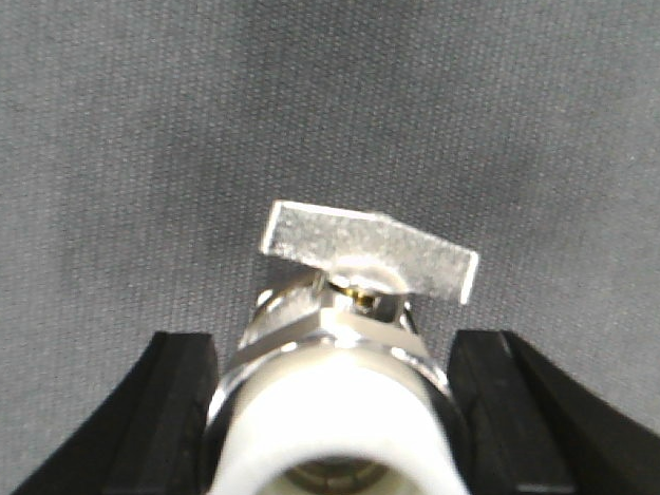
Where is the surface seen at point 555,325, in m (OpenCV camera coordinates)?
(0.079, 0.027, 0.184)

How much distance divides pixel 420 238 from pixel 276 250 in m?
0.030

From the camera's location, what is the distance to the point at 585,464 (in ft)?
0.240

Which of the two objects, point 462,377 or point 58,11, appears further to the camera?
point 58,11

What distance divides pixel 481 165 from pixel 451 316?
0.052 metres

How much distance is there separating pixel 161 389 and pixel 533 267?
13.4 cm

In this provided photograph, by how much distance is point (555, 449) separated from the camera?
80mm

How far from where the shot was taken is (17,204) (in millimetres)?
175

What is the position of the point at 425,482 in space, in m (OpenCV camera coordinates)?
(0.014, 0.035, 0.079)

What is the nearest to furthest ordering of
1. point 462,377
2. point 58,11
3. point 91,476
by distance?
point 91,476
point 462,377
point 58,11

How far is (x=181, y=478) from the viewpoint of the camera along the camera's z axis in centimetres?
7.7

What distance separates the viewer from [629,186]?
0.178 meters

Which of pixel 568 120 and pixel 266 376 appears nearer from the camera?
pixel 266 376

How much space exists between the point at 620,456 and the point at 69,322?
0.172 metres

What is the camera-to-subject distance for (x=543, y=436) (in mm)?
82

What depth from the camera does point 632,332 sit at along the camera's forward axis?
18.8cm

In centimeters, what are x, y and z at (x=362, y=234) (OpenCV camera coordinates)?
(0.7, -0.3, 10.9)

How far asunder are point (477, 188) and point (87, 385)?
0.503 feet

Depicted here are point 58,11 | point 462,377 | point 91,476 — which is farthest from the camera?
point 58,11

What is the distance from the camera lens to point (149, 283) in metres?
0.182

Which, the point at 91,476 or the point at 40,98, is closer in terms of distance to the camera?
the point at 91,476

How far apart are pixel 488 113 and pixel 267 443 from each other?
13.4cm

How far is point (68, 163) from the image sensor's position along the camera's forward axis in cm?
17.2
